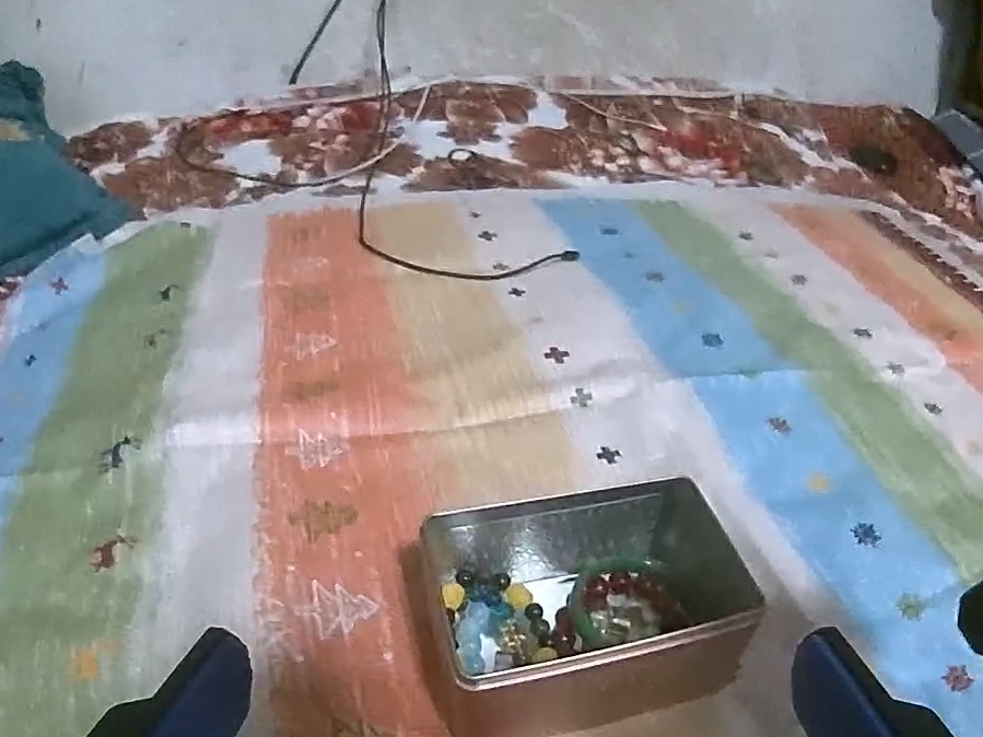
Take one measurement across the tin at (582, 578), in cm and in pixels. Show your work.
True size ≈ 11.3 cm
Edge pixels: (568, 494), (608, 723)
Apparent size = √((608 - 568)² + (723 - 494)²) = 232 px
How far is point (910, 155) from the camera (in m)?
1.020
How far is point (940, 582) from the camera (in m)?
0.372
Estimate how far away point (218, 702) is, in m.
0.098
